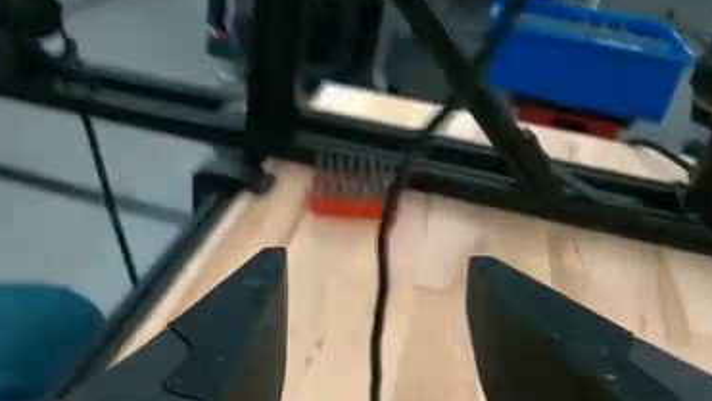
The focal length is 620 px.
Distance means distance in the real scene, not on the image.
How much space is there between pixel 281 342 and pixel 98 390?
39mm

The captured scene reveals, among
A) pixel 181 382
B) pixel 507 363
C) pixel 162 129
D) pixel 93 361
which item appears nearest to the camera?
pixel 181 382

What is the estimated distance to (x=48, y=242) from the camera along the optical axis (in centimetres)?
150.0

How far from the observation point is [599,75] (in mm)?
1779

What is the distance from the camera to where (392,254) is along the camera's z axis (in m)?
0.425

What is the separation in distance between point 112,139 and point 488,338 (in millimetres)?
2032

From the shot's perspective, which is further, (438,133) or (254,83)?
(438,133)

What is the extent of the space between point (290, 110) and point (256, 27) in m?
0.073

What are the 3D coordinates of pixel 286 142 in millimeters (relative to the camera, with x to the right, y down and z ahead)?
(-58, -48, 507)

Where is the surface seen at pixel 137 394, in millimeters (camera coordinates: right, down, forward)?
(-21, 18, 59)

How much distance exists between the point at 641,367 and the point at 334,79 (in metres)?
2.369

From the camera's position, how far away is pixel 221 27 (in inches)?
94.66

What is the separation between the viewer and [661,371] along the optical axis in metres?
0.069

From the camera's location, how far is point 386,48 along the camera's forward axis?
7.845ft

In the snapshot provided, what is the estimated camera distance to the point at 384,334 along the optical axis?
359 mm

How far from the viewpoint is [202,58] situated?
103.13 inches

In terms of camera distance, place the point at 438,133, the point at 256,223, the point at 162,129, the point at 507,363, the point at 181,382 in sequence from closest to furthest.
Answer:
the point at 181,382 < the point at 507,363 < the point at 256,223 < the point at 162,129 < the point at 438,133

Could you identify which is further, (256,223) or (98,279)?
(98,279)

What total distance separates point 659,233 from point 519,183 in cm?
10.8

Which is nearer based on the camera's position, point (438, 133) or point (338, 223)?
point (338, 223)

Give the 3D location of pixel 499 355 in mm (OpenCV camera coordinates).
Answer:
(20, 22, 91)

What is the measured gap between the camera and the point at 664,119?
1.933m

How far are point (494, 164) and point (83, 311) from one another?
35.2cm
